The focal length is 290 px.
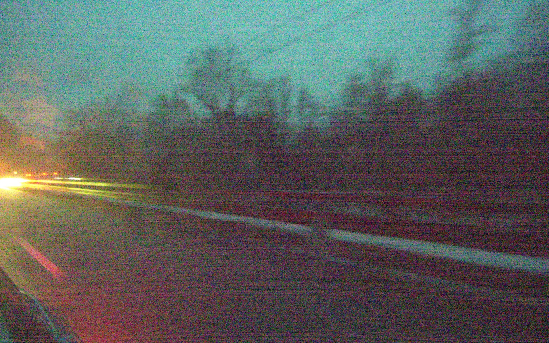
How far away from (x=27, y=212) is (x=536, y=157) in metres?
33.9

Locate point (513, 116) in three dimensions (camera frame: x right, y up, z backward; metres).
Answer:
(25.06, 5.39, -29.37)

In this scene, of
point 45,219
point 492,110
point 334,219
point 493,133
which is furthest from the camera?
point 492,110

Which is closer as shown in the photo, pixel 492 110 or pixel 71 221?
pixel 71 221

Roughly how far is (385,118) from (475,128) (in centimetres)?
1073

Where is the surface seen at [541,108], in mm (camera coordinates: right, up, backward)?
(23057, 5120, -24273)

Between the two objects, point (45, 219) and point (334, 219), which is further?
point (334, 219)

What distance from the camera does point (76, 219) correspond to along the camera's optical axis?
9.87 m

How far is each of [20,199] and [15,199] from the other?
114 centimetres

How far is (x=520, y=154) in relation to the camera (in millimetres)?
29574

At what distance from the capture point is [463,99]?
26679 millimetres

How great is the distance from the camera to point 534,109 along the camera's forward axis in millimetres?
24672

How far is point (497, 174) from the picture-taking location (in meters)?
28.5

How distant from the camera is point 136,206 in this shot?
1363 cm

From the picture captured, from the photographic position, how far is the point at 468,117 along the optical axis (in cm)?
2641

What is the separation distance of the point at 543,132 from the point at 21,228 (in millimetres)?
33469

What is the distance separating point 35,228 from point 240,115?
38.8 meters

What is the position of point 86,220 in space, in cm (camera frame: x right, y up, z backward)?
(-630, -167, -978)

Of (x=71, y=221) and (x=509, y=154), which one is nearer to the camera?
(x=71, y=221)

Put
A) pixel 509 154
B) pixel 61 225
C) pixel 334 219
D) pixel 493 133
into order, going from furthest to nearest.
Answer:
pixel 493 133 > pixel 509 154 > pixel 334 219 > pixel 61 225

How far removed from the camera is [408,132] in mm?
40385

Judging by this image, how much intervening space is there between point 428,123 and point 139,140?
47.1m

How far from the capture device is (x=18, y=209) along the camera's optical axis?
13.1 meters
